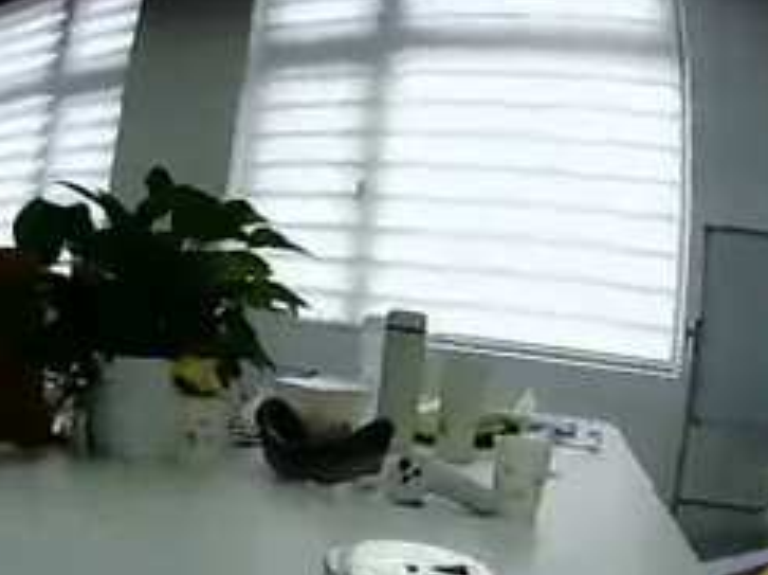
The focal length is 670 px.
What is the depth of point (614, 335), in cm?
208.7
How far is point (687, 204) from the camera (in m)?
1.920
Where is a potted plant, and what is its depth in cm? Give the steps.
Position in the image: (157, 284)
Endpoints: (35, 335), (285, 289)
Span in the image = √((285 − 35)² + (335 − 289)²) = 254 px
True span ≈ 31.5 cm
Depth = focal length × true span / span in the image = 670 × 31.5 / 254 = 83.1 cm
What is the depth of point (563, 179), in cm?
212.2
